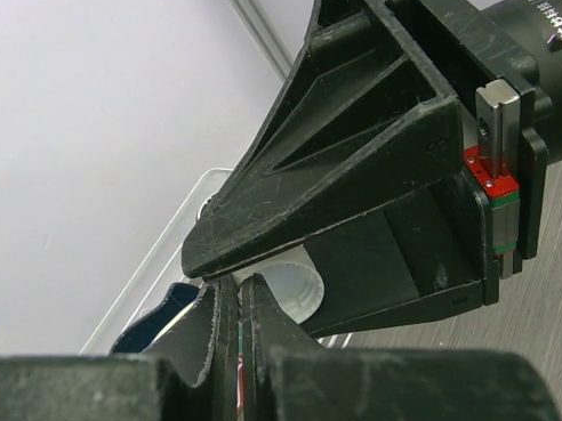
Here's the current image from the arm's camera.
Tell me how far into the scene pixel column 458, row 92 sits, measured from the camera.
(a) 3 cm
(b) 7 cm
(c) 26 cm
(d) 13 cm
(d) 13 cm
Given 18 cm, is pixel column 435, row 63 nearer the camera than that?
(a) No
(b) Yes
(b) Yes
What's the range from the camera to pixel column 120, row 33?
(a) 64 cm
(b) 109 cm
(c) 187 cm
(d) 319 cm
(a) 64 cm
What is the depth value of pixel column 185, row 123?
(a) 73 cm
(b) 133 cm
(a) 73 cm
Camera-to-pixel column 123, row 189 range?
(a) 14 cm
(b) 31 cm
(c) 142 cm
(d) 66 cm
(d) 66 cm
